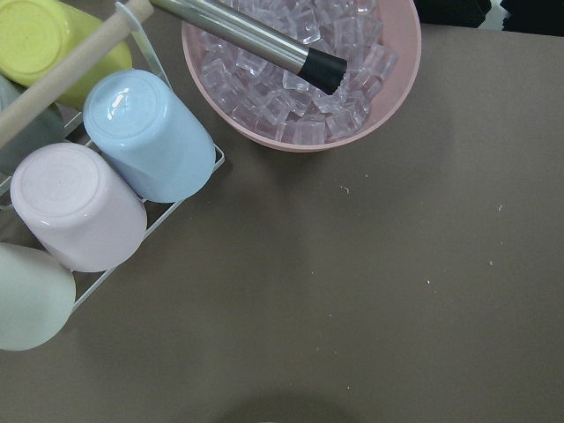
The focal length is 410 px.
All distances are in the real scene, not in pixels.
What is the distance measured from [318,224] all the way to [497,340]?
21.7cm

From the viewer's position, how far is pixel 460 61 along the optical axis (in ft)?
1.482

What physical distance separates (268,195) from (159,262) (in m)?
0.125

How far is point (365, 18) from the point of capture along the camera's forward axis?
0.382 metres

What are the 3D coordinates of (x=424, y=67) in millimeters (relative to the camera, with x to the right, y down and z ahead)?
(155, -160, 447)

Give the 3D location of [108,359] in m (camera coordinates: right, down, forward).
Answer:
(-0.162, 0.136, 0.382)

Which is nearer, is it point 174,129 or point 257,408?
point 174,129

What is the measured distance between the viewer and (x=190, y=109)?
42.0 cm

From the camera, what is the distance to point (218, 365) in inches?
15.32

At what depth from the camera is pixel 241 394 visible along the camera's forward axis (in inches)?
15.26

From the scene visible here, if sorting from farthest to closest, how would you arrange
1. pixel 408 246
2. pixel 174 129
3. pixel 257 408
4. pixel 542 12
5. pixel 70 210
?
1. pixel 542 12
2. pixel 408 246
3. pixel 257 408
4. pixel 174 129
5. pixel 70 210

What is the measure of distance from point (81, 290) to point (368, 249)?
0.921 ft

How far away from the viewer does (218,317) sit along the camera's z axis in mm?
395

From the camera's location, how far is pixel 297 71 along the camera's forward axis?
0.345 meters

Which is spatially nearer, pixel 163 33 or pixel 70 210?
pixel 70 210

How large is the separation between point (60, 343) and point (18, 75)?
24.5 cm

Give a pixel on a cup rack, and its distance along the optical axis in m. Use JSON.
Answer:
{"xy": [155, 60], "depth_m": 0.294}

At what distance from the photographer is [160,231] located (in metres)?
0.401
